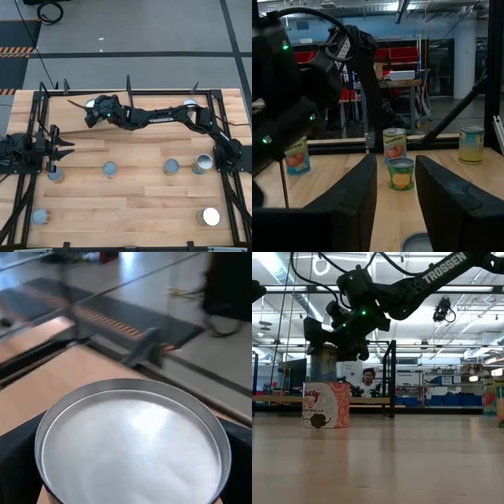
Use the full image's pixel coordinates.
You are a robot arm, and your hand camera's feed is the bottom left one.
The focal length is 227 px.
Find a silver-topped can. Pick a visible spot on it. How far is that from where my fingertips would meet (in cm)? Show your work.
Where the fingertips would meet: pixel (127, 417), depth ≈ 10.9 cm
Silver-topped can: pixel (133, 441), depth ≈ 8.7 cm
Forward = object depth − fingertip depth = 8.7 − 10.9 = -2.2 cm
Right of the fingertips ≈ 0.0 cm
Down from the fingertips ≈ 0.5 cm
Total distance = √(forward² + right² + down²) = √((-2.2)² + 0.0² + 0.5²) = 2.3 cm
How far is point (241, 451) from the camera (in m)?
0.074
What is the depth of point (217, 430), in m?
0.087
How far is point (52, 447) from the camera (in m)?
0.085
